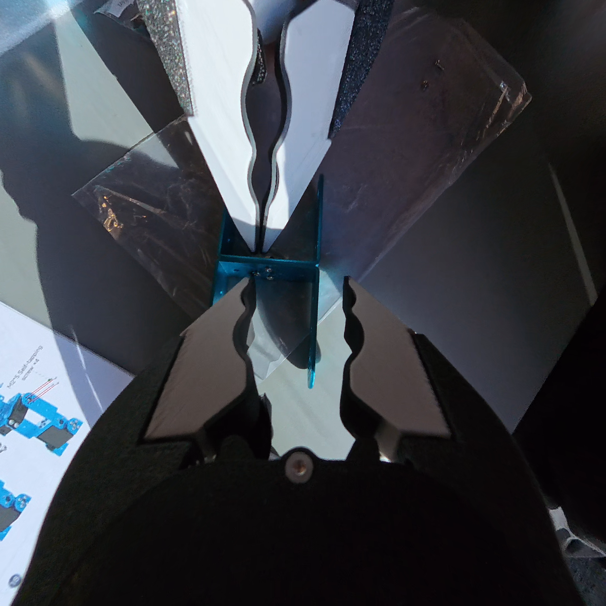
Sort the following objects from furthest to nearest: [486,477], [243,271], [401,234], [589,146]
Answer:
[589,146]
[401,234]
[243,271]
[486,477]

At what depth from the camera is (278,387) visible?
0.148 metres

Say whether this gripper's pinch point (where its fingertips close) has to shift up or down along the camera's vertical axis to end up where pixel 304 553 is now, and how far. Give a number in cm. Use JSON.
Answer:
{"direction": "down", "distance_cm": 5.5}

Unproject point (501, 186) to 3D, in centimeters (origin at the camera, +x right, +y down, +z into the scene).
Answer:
(14.4, -8.5, 18.4)

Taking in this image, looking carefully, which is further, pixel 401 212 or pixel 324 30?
pixel 401 212

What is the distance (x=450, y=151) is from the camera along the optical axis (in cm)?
18.9

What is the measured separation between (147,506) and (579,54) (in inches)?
15.75

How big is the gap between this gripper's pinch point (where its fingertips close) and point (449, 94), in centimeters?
19.6

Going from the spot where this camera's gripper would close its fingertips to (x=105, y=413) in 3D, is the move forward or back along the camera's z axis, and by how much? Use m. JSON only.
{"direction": "back", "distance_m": 0.087}

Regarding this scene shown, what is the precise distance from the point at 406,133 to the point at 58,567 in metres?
0.256

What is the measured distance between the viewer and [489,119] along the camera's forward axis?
0.197m

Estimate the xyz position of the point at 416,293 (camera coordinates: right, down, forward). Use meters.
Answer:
(0.073, -0.006, 0.164)

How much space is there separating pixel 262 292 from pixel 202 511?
122mm

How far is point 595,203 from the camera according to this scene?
7.26 inches

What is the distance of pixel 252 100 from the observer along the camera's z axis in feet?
0.628

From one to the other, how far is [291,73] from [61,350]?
0.184 m

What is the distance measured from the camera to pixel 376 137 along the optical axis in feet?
0.621

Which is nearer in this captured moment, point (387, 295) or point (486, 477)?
point (486, 477)

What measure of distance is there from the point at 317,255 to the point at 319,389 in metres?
0.077

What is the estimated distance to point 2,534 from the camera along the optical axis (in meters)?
0.124

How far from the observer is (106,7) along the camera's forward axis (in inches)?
7.94

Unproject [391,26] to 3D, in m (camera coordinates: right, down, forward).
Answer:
(0.074, -0.233, 0.214)

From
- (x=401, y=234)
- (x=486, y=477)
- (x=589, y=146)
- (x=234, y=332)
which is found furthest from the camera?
(x=589, y=146)

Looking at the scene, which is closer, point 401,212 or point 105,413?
point 105,413

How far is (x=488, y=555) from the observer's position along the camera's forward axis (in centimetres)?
4.1

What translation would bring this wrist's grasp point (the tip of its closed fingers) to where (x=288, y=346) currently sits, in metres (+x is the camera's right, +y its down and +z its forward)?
(-0.009, 0.041, 0.000)

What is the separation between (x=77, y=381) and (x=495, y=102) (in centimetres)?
35.0
